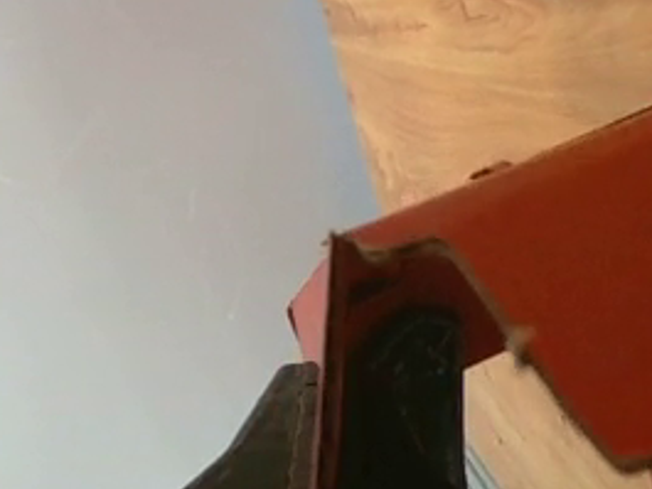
At what distance from the camera does the spot at (x=158, y=119) appear in m? Answer: 0.716 metres
camera to the spot at (x=222, y=377) distance pls
(in m) Answer: 0.761 metres
Not the pixel distance, the real one: how far is the spot at (x=220, y=431) from the spot at (x=166, y=313) in m? Answer: 0.098 metres
